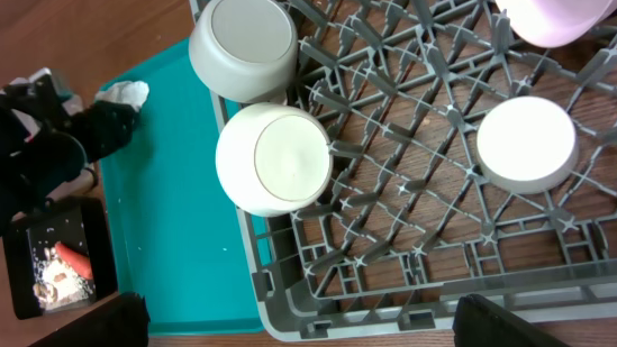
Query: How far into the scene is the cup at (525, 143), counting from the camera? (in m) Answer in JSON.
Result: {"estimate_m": 0.246}
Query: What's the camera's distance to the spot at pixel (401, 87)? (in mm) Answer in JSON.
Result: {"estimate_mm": 381}
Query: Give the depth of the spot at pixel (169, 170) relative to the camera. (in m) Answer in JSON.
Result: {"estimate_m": 0.547}
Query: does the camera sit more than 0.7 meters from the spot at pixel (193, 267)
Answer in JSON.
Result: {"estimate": false}
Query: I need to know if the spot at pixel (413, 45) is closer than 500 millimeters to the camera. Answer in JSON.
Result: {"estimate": true}
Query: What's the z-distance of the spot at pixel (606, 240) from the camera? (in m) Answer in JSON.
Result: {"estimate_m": 0.308}
